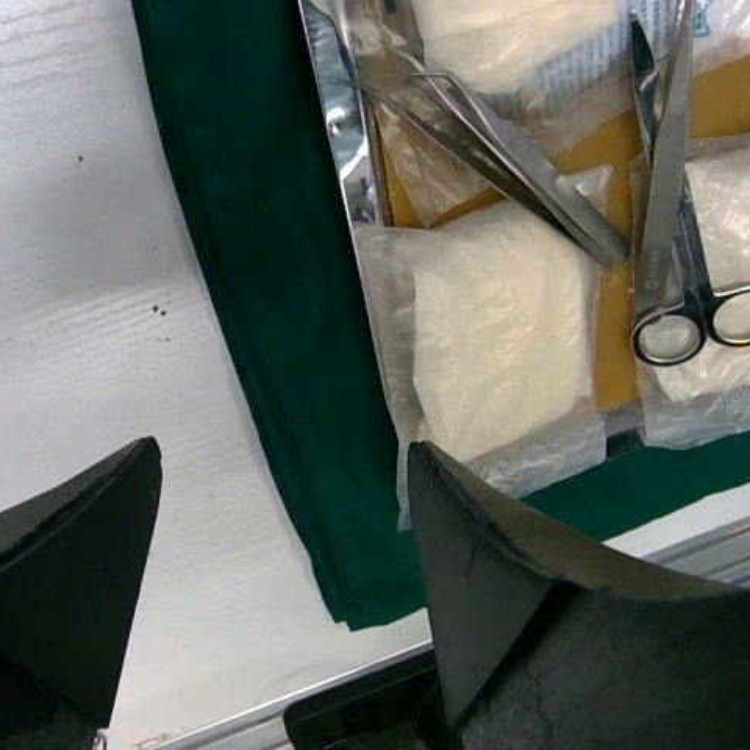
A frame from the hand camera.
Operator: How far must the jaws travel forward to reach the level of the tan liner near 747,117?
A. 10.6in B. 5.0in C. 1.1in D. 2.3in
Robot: B
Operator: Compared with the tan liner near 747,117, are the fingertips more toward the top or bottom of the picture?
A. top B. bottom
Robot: B
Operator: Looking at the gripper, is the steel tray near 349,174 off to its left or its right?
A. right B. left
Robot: A
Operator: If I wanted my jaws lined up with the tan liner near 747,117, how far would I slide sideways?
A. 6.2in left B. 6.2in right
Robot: B
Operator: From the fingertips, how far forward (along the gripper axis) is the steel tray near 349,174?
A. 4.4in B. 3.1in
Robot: B
